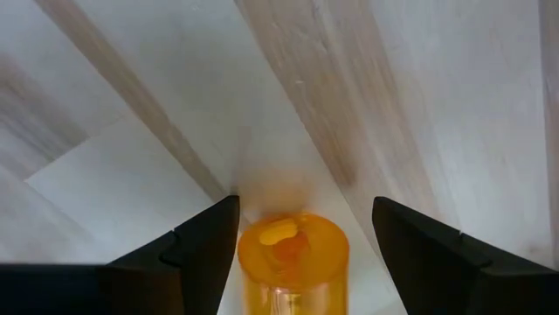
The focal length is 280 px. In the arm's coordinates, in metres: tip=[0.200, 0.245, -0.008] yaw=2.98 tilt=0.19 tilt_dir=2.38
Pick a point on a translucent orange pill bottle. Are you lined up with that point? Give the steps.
Translucent orange pill bottle: at (293, 249)
Going straight down, the gripper lands at: (306, 206)
Error right in the picture ≈ -0.008 m
Error up in the picture ≈ -0.005 m
Picture right, in the arm's axes = (cos(yaw), sin(yaw)) = (cos(2.98), sin(2.98)) = (-0.987, 0.161)
Picture up, in the arm's axes = (-sin(yaw), cos(yaw)) = (-0.161, -0.987)
Move = error right × picture right + error up × picture up = -0.008 × (-0.987, 0.161) + (-0.005) × (-0.161, -0.987) = (0.009, 0.004) m
Goal = tip + move = (0.200, 0.245) + (0.009, 0.004) = (0.209, 0.249) m
Distance to move = √(0.009² + 0.004²) = 0.010 m
Lined up (within 0.02 m)? 0.010 < 0.02, so yes
